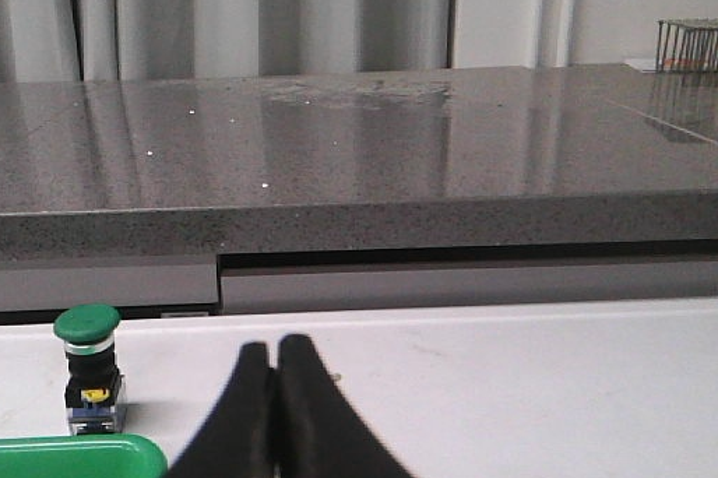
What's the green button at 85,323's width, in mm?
37mm.
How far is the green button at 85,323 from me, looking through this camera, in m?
0.409m.
